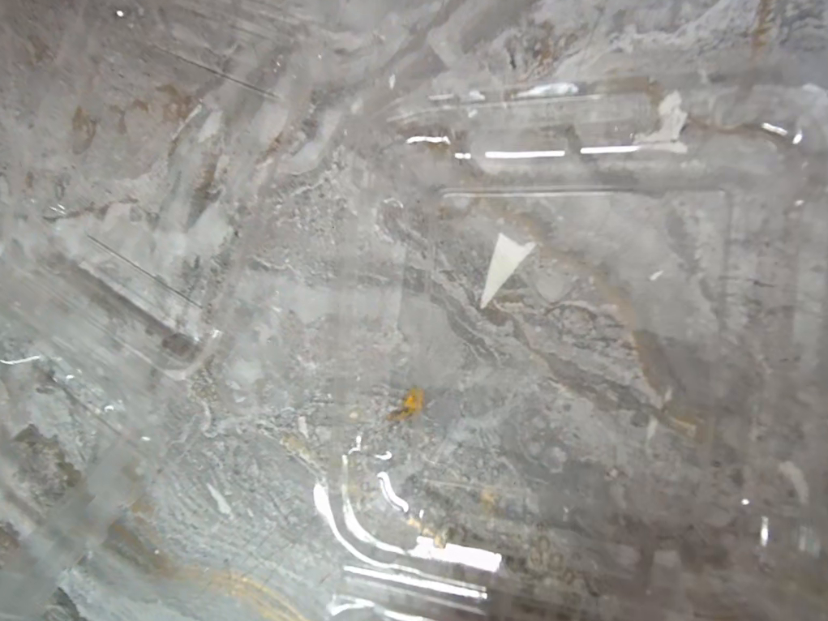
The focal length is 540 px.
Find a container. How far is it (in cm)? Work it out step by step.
Location: (562, 505)
Edges: (335, 461), (807, 482)
Span in the image = √((807 - 335)² + (482 - 461)²) = 472 px
Actual span ≈ 11.9 cm
Depth = focal length · actual span / span in the image = 540 · 11.9 / 472 = 13.6 cm
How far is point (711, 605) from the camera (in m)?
0.126
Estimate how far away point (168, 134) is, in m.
0.188
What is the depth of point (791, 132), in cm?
12.4
